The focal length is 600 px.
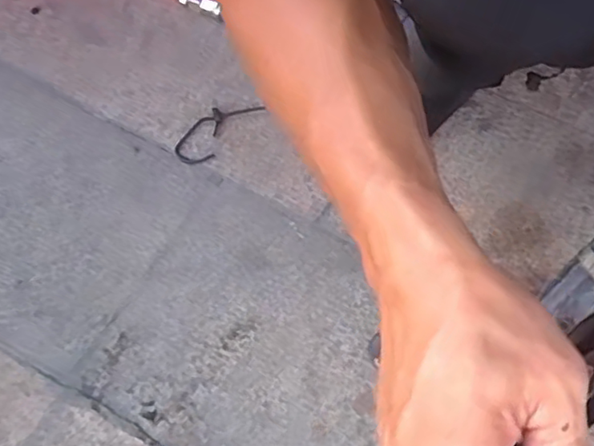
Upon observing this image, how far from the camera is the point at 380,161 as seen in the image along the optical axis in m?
0.241

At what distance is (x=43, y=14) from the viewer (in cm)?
57.9

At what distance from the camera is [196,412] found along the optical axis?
447 mm

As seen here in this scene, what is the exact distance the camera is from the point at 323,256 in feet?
1.606

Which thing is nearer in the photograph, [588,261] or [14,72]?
[588,261]

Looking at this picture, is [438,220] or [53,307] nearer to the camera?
[438,220]

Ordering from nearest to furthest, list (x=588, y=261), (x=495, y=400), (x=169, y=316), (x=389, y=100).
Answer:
(x=495, y=400), (x=389, y=100), (x=588, y=261), (x=169, y=316)

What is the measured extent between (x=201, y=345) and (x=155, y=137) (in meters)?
0.191

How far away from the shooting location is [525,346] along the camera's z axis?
20.2cm

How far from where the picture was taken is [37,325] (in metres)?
0.477

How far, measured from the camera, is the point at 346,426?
436mm

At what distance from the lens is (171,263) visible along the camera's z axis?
49.4 cm

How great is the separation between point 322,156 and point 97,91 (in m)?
0.360

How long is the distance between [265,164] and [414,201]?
1.006ft

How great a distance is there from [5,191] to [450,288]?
0.431 meters

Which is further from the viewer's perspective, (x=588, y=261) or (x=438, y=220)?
(x=588, y=261)

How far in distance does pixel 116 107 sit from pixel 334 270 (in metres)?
0.246

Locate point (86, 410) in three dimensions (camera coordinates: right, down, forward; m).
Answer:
(-0.149, 0.133, 0.451)

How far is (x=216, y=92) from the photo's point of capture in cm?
55.0

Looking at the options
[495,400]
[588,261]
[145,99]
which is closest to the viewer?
[495,400]

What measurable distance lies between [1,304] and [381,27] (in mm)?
371

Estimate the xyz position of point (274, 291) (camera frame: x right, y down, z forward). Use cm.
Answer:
(-1.7, 5.4, 48.1)

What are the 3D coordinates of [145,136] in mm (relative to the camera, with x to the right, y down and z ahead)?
(-132, -77, 541)
